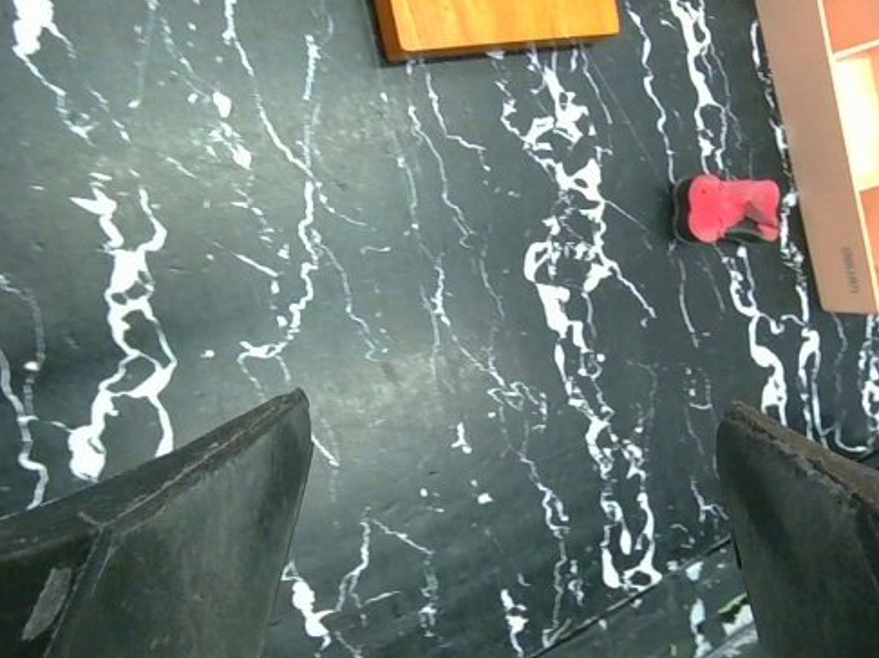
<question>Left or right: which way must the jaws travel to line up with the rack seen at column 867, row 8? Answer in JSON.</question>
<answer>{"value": "right"}</answer>
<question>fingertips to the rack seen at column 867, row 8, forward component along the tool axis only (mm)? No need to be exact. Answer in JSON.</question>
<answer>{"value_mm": 318}</answer>
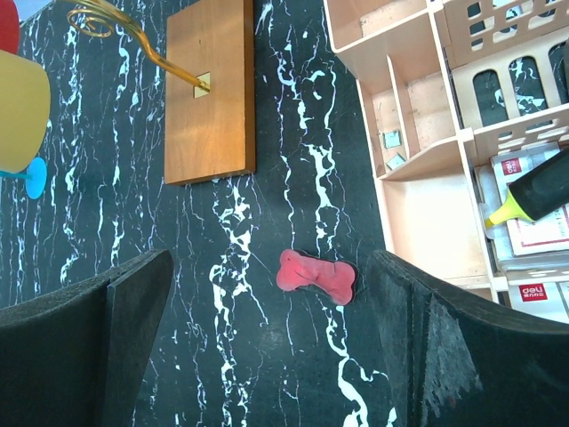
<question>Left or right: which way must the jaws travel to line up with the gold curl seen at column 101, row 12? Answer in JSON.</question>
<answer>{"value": "left"}</answer>
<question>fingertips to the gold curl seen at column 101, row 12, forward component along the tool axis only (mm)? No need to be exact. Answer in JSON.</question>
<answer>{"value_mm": 208}</answer>
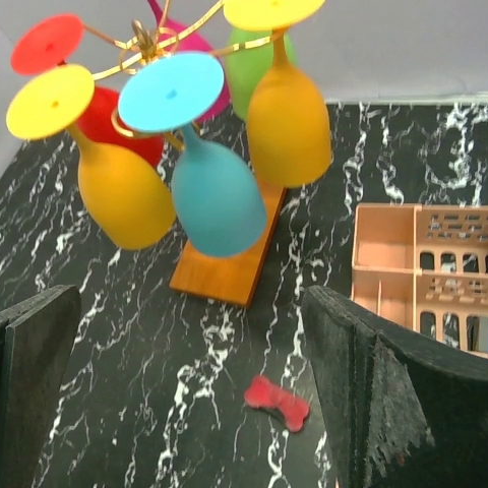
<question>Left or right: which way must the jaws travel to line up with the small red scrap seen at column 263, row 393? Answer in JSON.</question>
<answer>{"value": "right"}</answer>
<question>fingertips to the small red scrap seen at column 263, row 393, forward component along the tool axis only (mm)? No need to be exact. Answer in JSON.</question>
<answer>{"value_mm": 81}</answer>
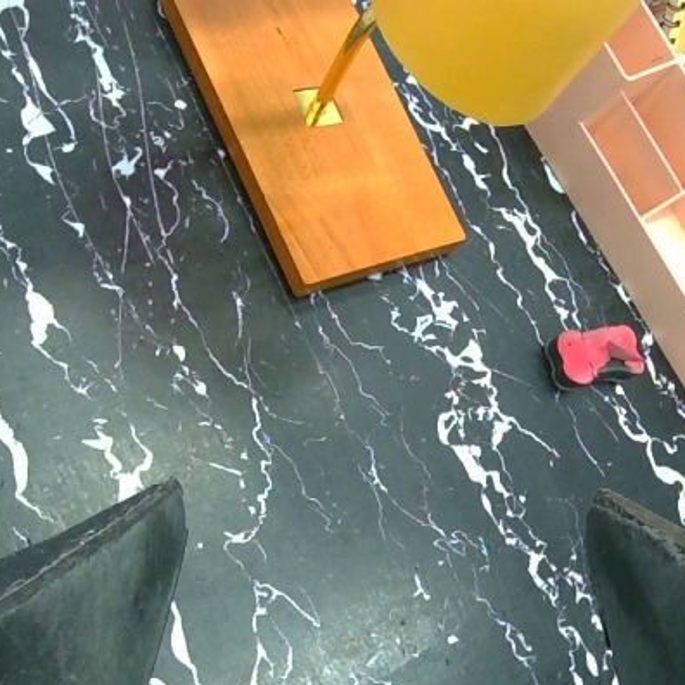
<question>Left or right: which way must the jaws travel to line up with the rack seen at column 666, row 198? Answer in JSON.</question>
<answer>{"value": "right"}</answer>
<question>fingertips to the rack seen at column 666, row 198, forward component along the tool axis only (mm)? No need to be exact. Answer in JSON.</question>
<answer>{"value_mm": 352}</answer>
